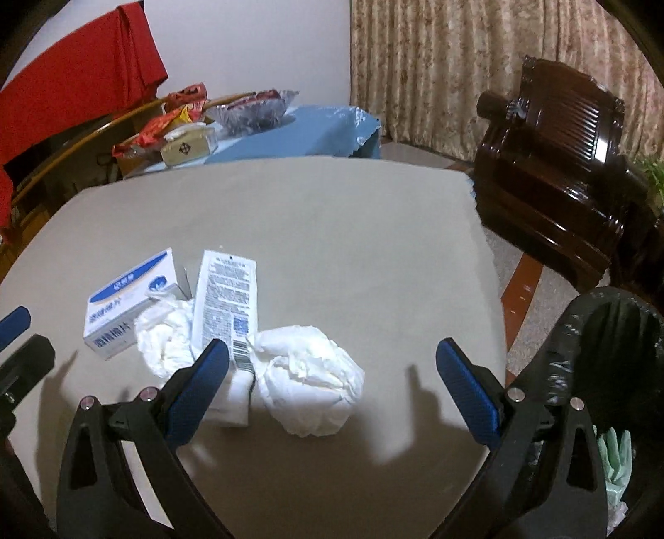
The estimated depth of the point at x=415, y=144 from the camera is 187.4 cm.
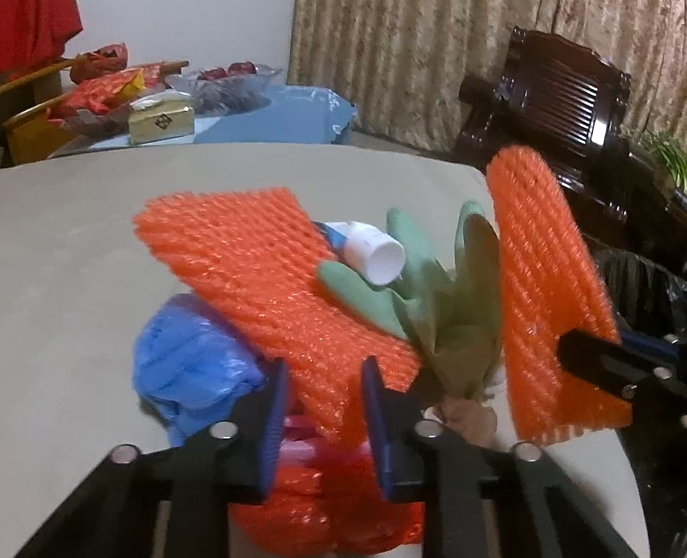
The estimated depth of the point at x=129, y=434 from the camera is 14.7 cm.
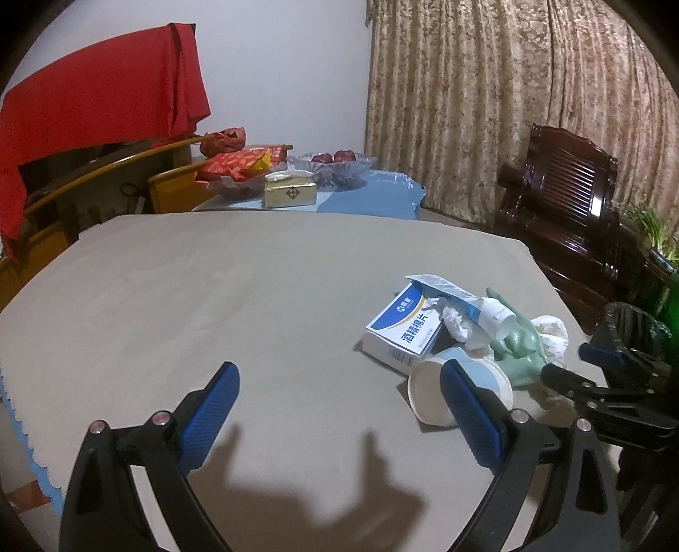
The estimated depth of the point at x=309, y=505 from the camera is 12.5 cm.
